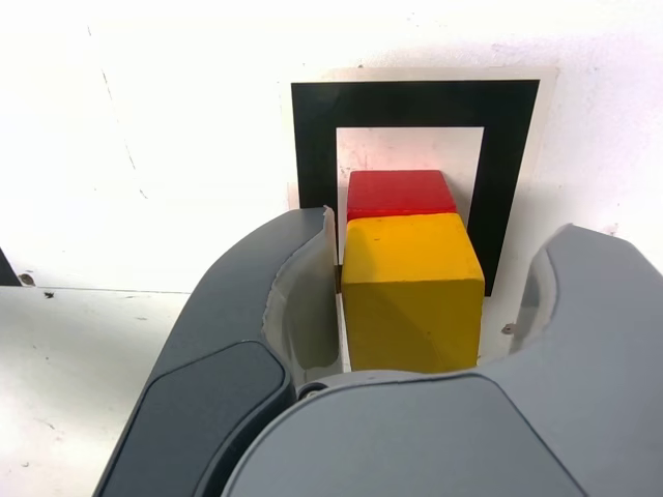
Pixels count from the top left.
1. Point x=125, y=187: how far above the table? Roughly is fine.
0 inches.
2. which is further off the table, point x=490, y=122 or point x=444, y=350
Point x=444, y=350.
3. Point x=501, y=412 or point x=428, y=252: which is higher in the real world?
Point x=501, y=412.
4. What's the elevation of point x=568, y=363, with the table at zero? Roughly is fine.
5 inches.
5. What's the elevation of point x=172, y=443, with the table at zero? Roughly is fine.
5 inches.
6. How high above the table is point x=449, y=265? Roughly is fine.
3 inches.
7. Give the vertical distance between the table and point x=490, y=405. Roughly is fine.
5 inches.
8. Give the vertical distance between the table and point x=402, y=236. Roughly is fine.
2 inches.
